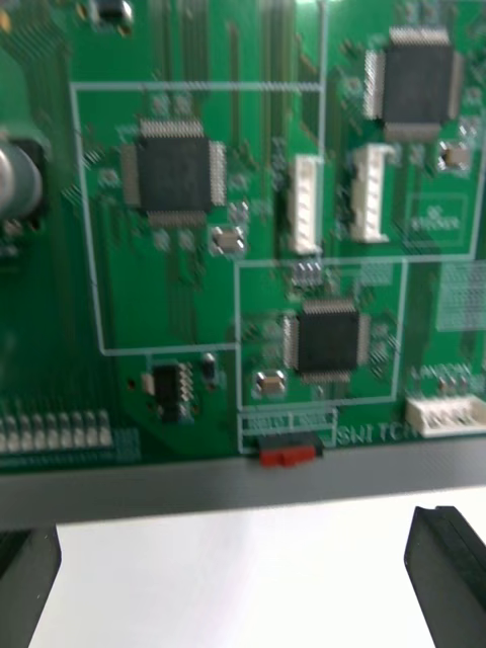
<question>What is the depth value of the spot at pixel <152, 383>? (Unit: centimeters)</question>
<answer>6.1</answer>
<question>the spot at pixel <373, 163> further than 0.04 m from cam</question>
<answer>yes</answer>
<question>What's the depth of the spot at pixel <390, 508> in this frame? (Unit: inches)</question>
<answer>9.6</answer>
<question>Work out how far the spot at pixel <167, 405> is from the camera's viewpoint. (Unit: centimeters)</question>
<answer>6.2</answer>
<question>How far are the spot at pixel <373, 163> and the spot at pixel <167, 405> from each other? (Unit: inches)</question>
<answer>1.8</answer>
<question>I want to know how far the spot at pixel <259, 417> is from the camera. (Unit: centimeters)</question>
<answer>6.5</answer>
